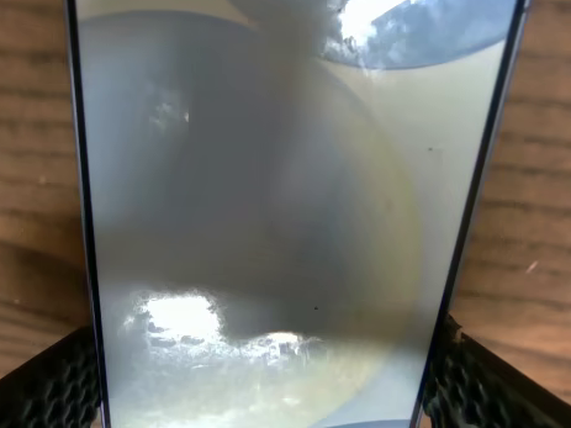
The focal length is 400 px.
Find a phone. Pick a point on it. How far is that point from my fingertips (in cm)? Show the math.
Where the fingertips would meet: at (244, 348), depth ≈ 9.5 cm
Phone: at (287, 106), depth ≈ 7.4 cm
Forward = object depth − fingertip depth = 7.4 − 9.5 = -2.1 cm
Right of the fingertips ≈ 0.8 cm
Down from the fingertips ≈ -5.2 cm
Straight-line distance = √(forward² + right² + down²) = √((-2.1)² + 0.8² + (-5.2)²) = 5.7 cm
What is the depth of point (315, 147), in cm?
7.6
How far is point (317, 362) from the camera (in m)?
0.09
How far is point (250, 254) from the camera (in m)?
0.08
